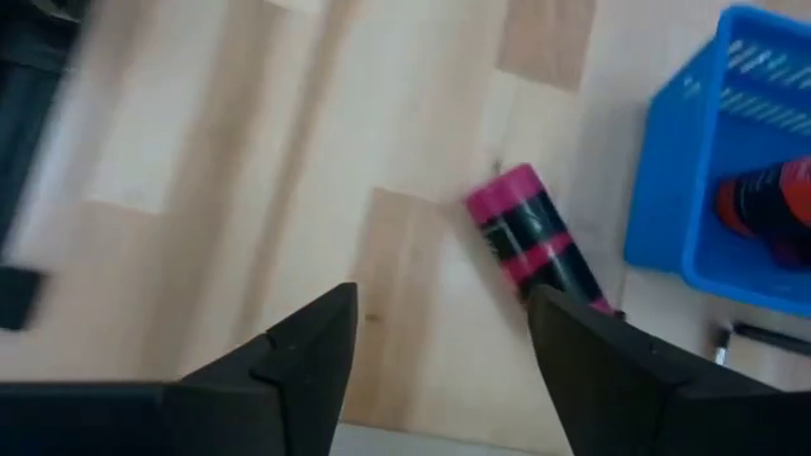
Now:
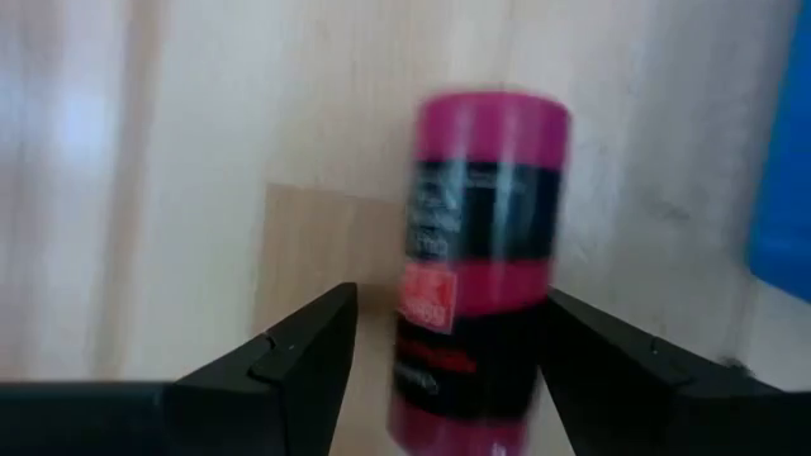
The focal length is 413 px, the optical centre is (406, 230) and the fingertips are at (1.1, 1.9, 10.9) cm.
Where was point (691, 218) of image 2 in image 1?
[599, 230]
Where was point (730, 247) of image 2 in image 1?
[616, 250]
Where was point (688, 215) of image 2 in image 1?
[598, 228]
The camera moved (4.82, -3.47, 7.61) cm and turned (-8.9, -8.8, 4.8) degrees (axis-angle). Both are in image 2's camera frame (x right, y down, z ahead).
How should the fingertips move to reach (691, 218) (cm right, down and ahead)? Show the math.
In image 1: (599, 230)
Lens distortion: small
Corrected for the turn = (599, 230) rotated by (8.9, 8.8, -4.8) degrees = (683, 141)
Disparity in y = 141 - 218 = -77 px
Pixels from centre = 141 - 230 = -89 px
Depth = (focal length × move down - pixels from centre × move ahead) / disparity = (413 × (-3.47) - (-89) × 7.61) / (-77) = (-1433.11 - (-677.29)) / (-77) = -755.82 / (-77) = 9.8 cm
Right of the camera = (x - centre x) × depth / focal length = (691 - 406) × 9.8 / 413 = 6.8 cm
Down from the camera = (y - centre y) × depth / focal length = (218 - 230) × 9.8 / 413 = -0.3 cm
From the fingertips = (right, down, depth) - fingertips = (6.8, -0.3, 9.8) - (1.1, 1.9, 10.9) = (5.7, -2.2, -1.1) cm
Between the fingers? no
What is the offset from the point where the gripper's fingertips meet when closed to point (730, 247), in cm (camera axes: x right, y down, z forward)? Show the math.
In image 1: (616, 250)
Lens distortion: small
Corrected for the turn = (616, 250) rotated by (8.9, 8.8, -4.8) degrees = (704, 162)
Disparity in y = 162 - 247 = -85 px
Pixels from centre = 162 - 230 = -68 px
Depth = (focal length × move down - pixels from centre × move ahead) / disparity = (413 × (-3.47) - (-68) × 7.61) / (-85) = (-1433.11 - (-517.48)) / (-85) = -915.63 / (-85) = 10.8 cm
Right of the camera = (x - centre x) × depth / focal length = (730 - 406) × 10.8 / 413 = 8.5 cm
Down from the camera = (y - centre y) × depth / focal length = (247 - 230) × 10.8 / 413 = 0.4 cm
From the fingertips = (right, down, depth) - fingertips = (8.5, 0.4, 10.8) - (1.1, 1.9, 10.9) = (7.4, -1.5, -0.1) cm
Between the fingers? no
